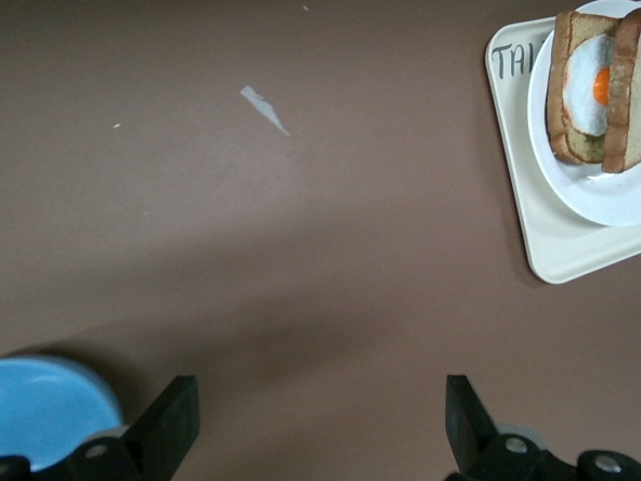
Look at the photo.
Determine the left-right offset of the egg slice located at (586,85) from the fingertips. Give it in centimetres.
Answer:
right 23 cm
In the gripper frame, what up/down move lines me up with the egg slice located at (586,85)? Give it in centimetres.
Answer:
up 17 cm
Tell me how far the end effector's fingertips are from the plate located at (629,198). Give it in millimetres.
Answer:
about 423 mm
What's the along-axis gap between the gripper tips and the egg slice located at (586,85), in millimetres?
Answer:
about 238 mm
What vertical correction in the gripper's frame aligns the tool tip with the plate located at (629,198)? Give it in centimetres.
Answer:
up 7 cm
